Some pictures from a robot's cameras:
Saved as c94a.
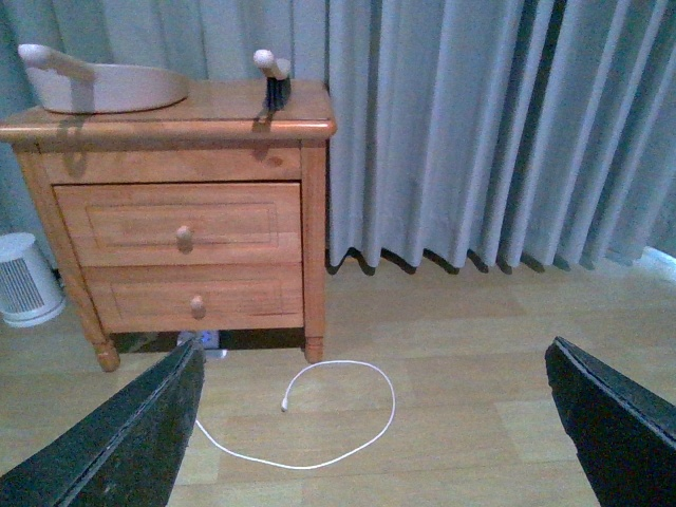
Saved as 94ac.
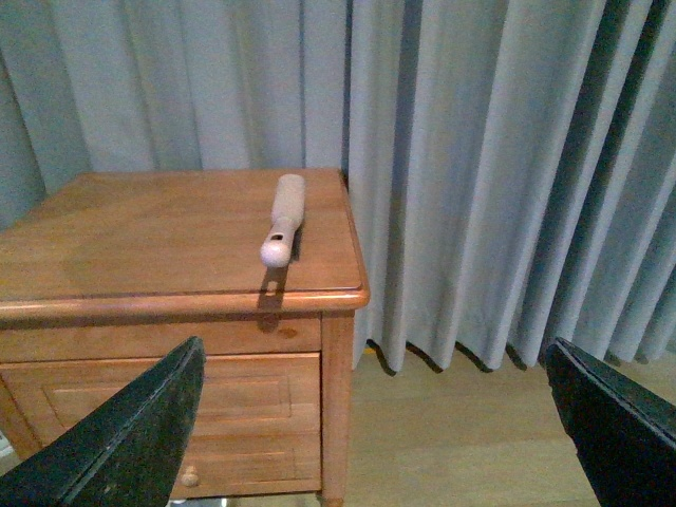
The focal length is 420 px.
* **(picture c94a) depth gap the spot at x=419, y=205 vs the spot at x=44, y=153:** 15.7 in
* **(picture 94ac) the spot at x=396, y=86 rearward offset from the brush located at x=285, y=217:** 10.3 in
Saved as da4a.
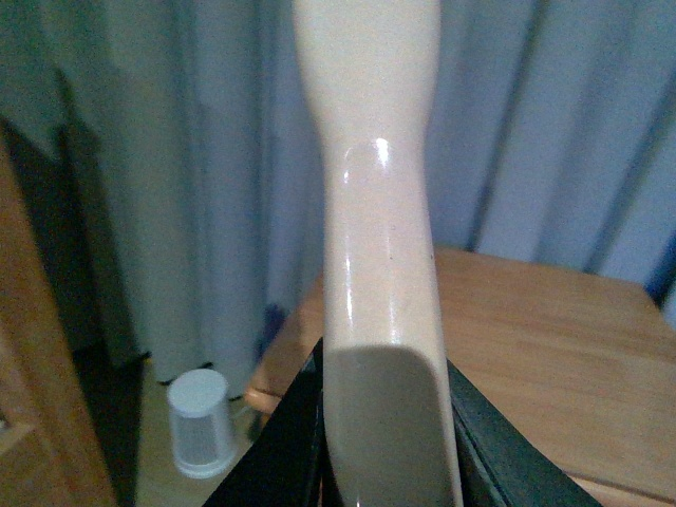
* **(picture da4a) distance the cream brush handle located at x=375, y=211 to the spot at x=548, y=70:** 24.3 in
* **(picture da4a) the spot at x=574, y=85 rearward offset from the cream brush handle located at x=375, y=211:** 19.3 in
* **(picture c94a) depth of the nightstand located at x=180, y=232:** 27.1 in
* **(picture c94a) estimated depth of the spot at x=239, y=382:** 33.3 in
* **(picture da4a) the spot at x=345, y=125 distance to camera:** 3.6 in
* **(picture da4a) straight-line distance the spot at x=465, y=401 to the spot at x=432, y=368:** 0.4 in
